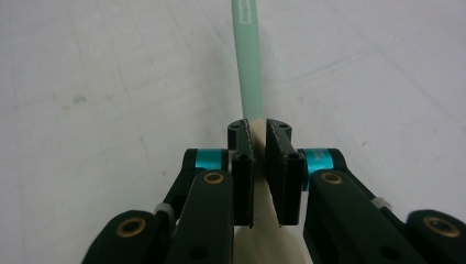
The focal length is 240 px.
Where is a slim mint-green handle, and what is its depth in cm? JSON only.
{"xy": [250, 66], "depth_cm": 11.8}
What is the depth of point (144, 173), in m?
0.139
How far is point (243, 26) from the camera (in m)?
0.111
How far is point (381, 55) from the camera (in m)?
0.179
